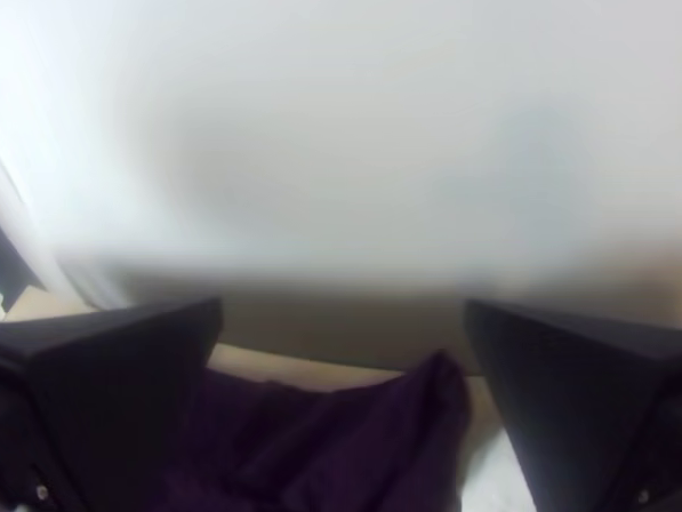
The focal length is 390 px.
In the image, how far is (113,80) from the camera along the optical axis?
0.479 metres

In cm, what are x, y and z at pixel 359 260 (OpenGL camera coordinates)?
(2.7, -0.6, -57.9)

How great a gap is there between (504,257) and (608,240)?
146 millimetres

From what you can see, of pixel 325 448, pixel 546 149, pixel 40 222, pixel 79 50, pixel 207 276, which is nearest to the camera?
pixel 325 448

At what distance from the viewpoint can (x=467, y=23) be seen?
0.999 ft

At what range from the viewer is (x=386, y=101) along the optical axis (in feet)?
1.280

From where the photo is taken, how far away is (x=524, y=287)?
52.0cm

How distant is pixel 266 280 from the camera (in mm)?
694

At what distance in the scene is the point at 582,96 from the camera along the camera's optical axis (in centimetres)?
31.5

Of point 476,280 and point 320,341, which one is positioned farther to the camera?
point 320,341

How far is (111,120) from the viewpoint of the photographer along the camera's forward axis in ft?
1.770

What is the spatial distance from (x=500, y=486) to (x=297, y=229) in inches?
17.19

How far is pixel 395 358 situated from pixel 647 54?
65.8cm

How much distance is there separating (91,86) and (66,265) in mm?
850

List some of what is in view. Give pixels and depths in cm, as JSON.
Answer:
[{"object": "shirt", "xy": [312, 461], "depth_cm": 31.5}]

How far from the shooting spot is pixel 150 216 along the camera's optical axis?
687 mm

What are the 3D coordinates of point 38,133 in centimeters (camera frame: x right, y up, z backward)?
(-67.5, 24.6, -64.6)

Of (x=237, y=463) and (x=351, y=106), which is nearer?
(x=237, y=463)
